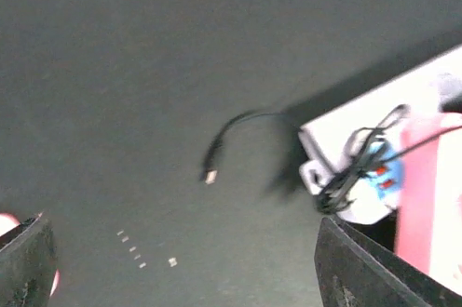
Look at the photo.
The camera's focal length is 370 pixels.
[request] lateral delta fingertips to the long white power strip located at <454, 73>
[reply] Right by 0.204 m
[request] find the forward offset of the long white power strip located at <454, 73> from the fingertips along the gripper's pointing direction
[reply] 0.195 m
